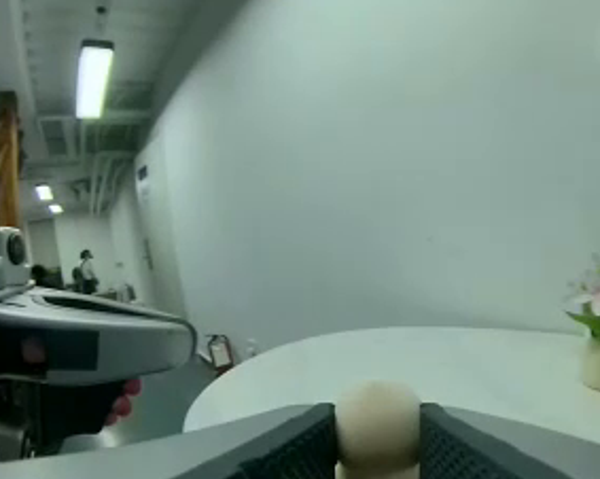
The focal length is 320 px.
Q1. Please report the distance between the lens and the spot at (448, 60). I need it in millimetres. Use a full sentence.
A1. The distance from the camera to the spot at (448, 60) is 664 mm.

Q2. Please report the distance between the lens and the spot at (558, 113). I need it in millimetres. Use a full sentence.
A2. The distance from the camera to the spot at (558, 113) is 479 mm.

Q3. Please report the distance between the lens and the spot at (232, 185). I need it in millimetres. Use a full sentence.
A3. The distance from the camera to the spot at (232, 185) is 1697 mm.

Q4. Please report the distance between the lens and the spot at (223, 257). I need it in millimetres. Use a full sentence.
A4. The distance from the camera to the spot at (223, 257) is 1922 mm.

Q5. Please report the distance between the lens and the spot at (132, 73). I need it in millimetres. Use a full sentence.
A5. The distance from the camera to the spot at (132, 73) is 2682 mm.

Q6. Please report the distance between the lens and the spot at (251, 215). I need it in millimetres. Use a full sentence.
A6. The distance from the camera to the spot at (251, 215) is 1561 mm.

